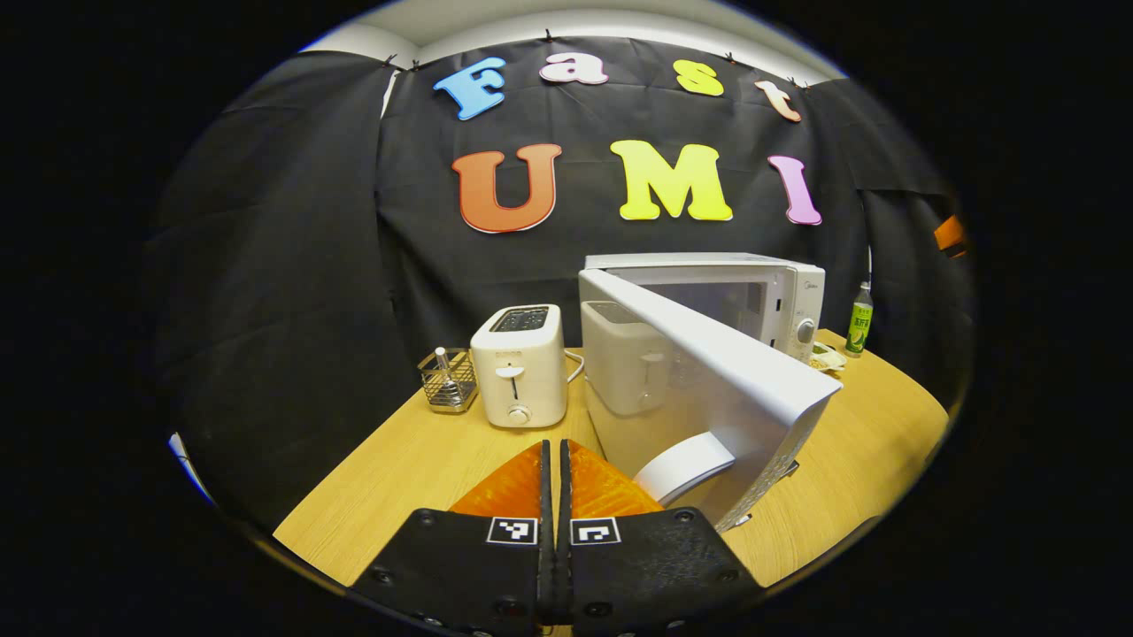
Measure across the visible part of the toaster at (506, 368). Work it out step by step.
True span ≈ 12.6 cm
Edges: (475, 371), (564, 363)
Span in the image = √((564 - 475)² + (371 - 363)²) = 89 px
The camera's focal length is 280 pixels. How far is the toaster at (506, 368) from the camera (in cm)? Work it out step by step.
Distance = focal length · true span / span in the image = 280 · 12.6 / 89 = 39.6 cm
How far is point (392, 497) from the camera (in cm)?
24.2
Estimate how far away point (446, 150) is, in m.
0.644
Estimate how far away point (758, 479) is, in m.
0.073
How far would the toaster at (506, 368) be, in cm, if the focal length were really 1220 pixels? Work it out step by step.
Distance = focal length · true span / span in the image = 1220 · 12.6 / 89 = 172.7 cm
